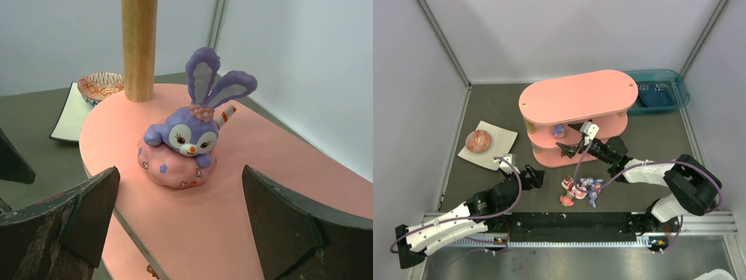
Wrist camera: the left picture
Q1. Report the depth value at pixel x=252, y=17.
[A] 65.6 centimeters [B] 31.3 centimeters
A1. A

Q2. How far is the pink cloud located at x=175, y=170 from me, looking through this camera?
[A] 14.0 centimeters [B] 9.2 centimeters [C] 21.3 centimeters
A2. A

Q3. The pale peg post located at x=138, y=47 from the pink cloud located at x=175, y=170, distance?
[A] 5.7 centimeters [B] 12.0 centimeters
A3. B

